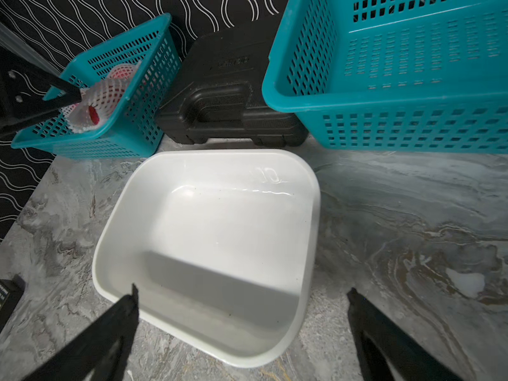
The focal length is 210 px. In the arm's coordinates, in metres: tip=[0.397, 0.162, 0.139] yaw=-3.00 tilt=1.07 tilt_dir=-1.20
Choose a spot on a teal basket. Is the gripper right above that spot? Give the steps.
Teal basket: pixel (392, 74)
Spot straight below the gripper: (299, 319)
Gap right in the image ≈ 0.147 m
Gap up in the image ≈ 0.240 m
Image right, in the arm's axes = (cos(yaw), sin(yaw)) = (cos(-3.00), sin(-3.00)) = (-0.990, -0.141)
Image up, in the arm's axes = (-sin(yaw), cos(yaw)) = (0.141, -0.990)
Move = gap right × image right + gap up × image up = 0.147 × (-0.990, -0.141) + 0.240 × (0.141, -0.990) = (-0.112, -0.258) m
New position = tip + move = (0.397, 0.162) + (-0.112, -0.258) = (0.285, -0.096) m
Distance to move = √((-0.112)² + (-0.258)²) = 0.281 m
Lined up (within 0.02 m)? 0.281 ≥ 0.02, so no
